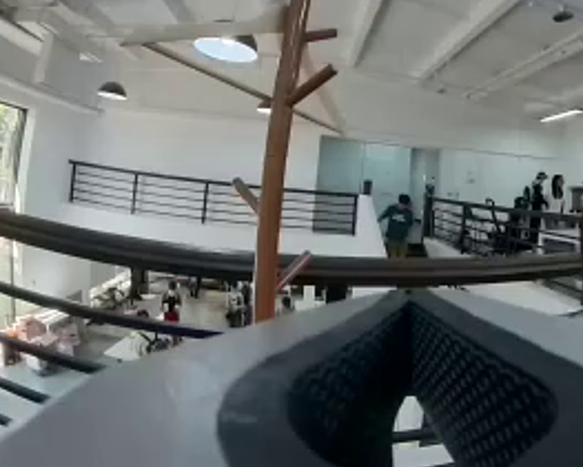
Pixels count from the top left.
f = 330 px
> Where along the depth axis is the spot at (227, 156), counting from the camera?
6.49 metres
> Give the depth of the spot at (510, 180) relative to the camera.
5.52 metres
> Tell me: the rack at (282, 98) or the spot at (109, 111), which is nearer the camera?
the rack at (282, 98)
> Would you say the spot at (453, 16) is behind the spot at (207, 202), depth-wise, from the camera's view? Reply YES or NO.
NO
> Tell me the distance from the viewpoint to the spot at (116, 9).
4.51 metres
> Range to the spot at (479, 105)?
5.59 metres
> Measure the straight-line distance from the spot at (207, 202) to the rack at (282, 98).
6.25 metres
